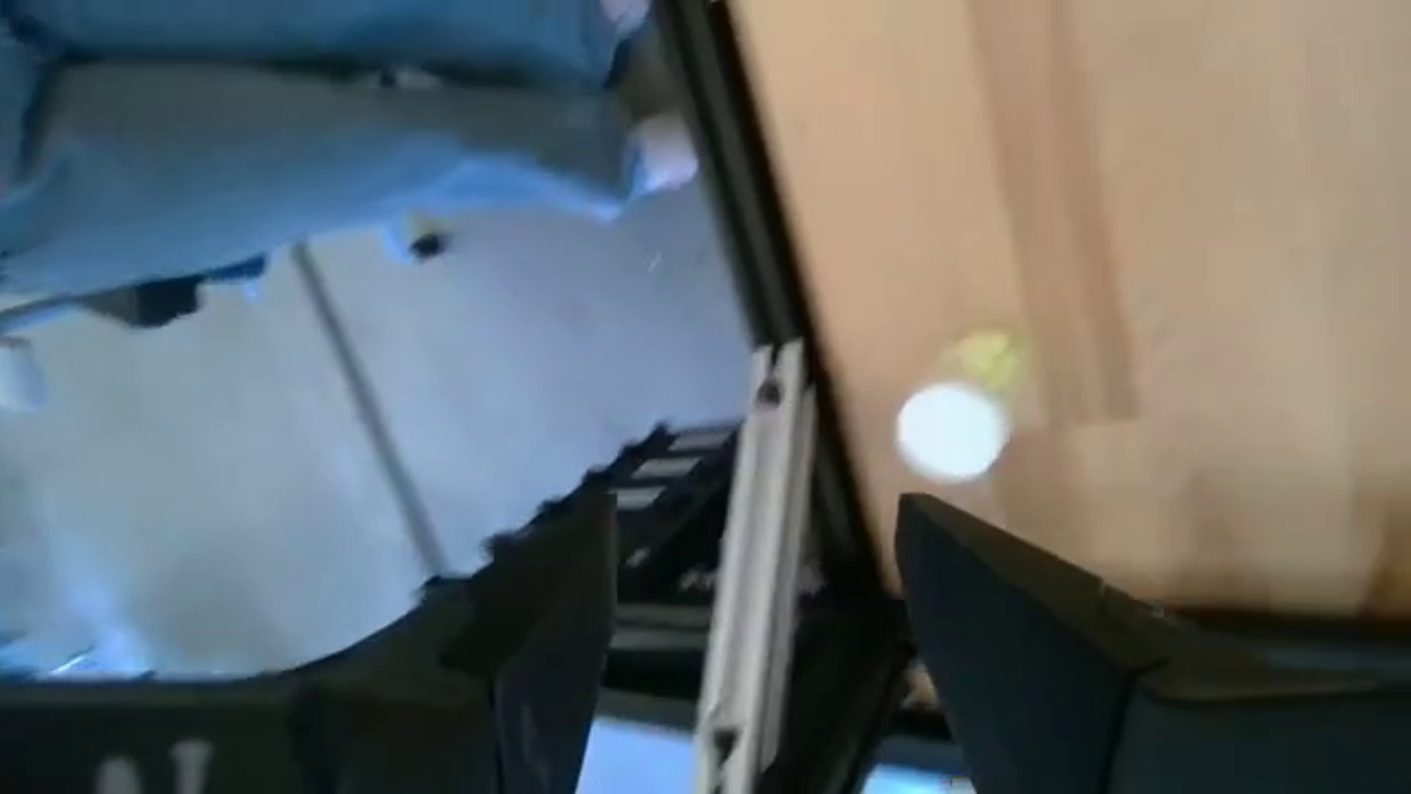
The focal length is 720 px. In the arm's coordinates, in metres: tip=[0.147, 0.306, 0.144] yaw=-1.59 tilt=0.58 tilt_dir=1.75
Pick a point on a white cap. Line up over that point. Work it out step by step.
White cap: pixel (953, 422)
Where the gripper would land: (1003, 271)
Offset right in the image ≈ 0.006 m, ignoring height (the point only appears left of the landing spot because of the viewpoint)
Offset up in the image ≈ -0.022 m
Image right, in the arm's axes = (cos(yaw), sin(yaw)) = (cos(-1.59), sin(-1.59)) = (-0.019, -1.000)
Image up, in the arm's axes = (-sin(yaw), cos(yaw)) = (1.000, -0.019)
Move = offset right × image right + offset up × image up = 0.006 × (-0.019, -1.000) + (-0.022) × (1.000, -0.019) = (-0.022, -0.006) m
New position = tip + move = (0.147, 0.306) + (-0.022, -0.006) = (0.125, 0.300) m
Length of the move = √((-0.022)² + (-0.006)²) = 0.023 m
Lined up to begin with (within 0.02 m)? 0.023 ≥ 0.02, so no
